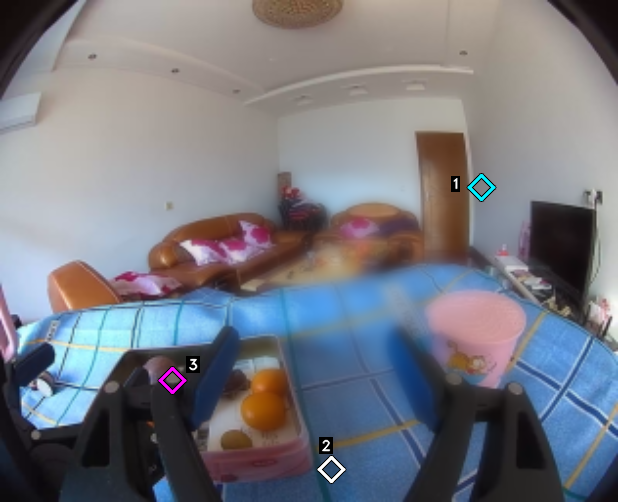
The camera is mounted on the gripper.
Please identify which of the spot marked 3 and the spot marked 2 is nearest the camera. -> The spot marked 3, it seems.
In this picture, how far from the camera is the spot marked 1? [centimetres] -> About 289.2 centimeters from the camera.
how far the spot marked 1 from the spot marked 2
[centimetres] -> Looks like 407.8 centimeters.
